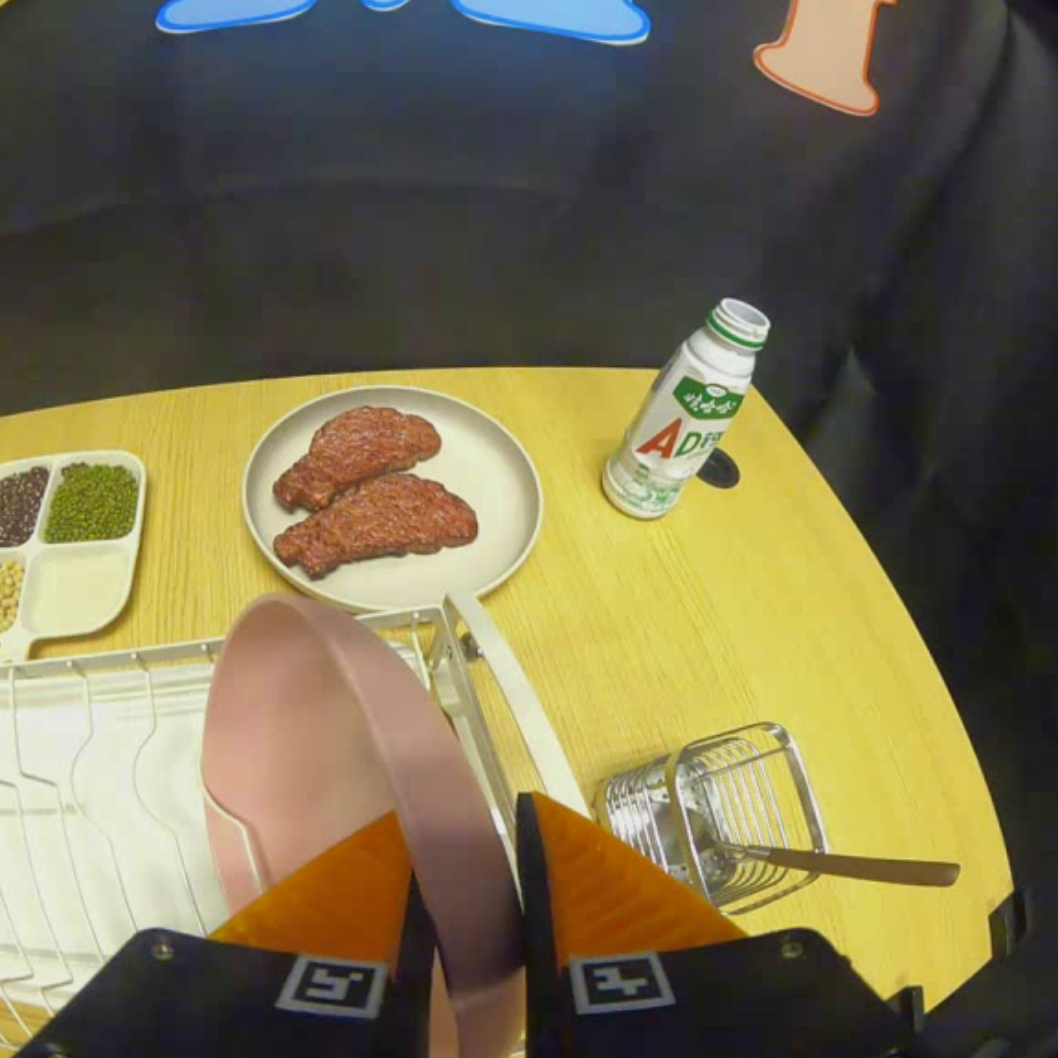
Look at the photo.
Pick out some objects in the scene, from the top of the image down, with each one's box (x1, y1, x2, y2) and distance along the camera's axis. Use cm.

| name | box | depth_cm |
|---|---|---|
| white bottle | [602, 299, 770, 520] | 35.3 |
| white plate | [241, 386, 544, 612] | 44.3 |
| cooked steak | [274, 406, 441, 511] | 41.2 |
| cooked steak | [274, 472, 478, 579] | 38.3 |
| metal wire basket | [599, 722, 832, 913] | 32.8 |

